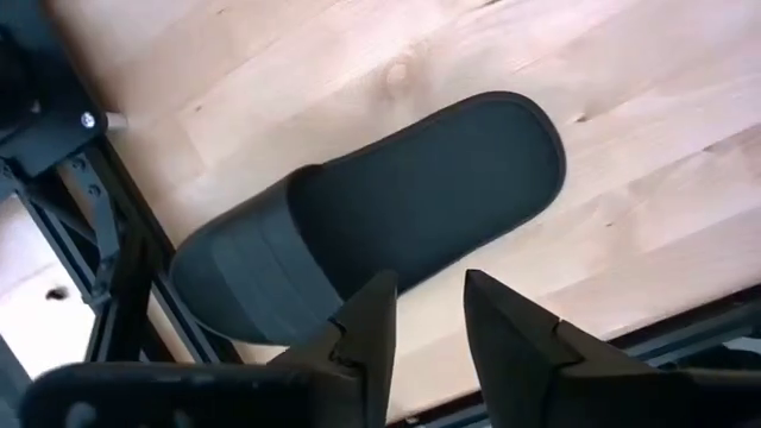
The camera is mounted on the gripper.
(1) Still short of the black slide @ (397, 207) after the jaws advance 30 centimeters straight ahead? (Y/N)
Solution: N
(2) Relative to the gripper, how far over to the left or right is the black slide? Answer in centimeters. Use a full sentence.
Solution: The lateral shift required before the jaws line up with the black slide is 0.2 centimeters left.
